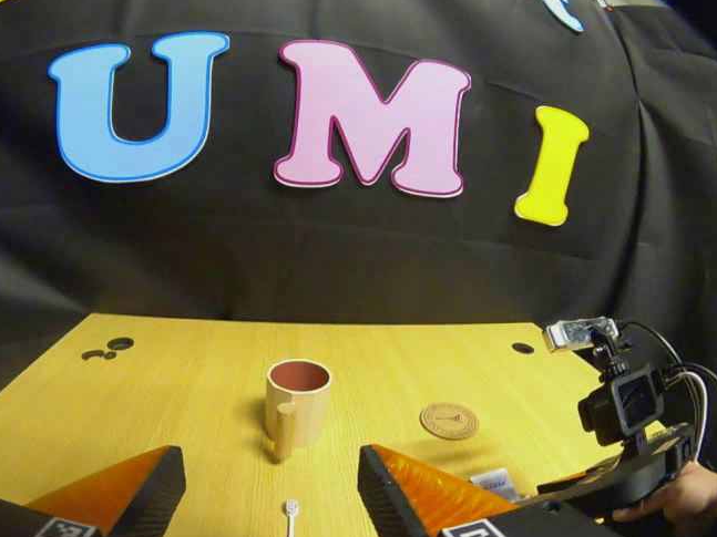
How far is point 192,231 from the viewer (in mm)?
581

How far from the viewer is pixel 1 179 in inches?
15.86

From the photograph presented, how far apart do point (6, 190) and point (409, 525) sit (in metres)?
0.809

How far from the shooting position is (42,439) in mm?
261

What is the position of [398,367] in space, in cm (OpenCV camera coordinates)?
(7.6, 19.5, 60.5)

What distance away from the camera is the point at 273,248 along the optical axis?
24.80 inches

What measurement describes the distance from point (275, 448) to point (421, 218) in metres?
0.503

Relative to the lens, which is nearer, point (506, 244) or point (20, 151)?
point (20, 151)

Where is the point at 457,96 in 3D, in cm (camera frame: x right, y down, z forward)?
(19.9, -35.4, 56.8)

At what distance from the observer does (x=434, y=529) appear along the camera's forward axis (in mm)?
77

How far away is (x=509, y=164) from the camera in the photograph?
646 mm

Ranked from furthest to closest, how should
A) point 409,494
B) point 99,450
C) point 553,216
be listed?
1. point 553,216
2. point 99,450
3. point 409,494

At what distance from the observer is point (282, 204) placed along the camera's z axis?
59.4 centimetres

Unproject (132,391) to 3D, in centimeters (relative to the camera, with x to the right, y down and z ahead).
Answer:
(-32.7, 20.8, 41.7)

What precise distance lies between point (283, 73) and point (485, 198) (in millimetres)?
451

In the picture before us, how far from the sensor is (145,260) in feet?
1.926

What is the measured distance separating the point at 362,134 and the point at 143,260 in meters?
0.484

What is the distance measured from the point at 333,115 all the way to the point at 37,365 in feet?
2.343

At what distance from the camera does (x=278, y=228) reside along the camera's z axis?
2.016 ft

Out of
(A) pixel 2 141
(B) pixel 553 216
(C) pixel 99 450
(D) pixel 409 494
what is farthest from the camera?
(B) pixel 553 216

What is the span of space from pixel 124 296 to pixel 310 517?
601mm

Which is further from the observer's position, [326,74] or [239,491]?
[326,74]

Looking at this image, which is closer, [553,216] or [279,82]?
[279,82]
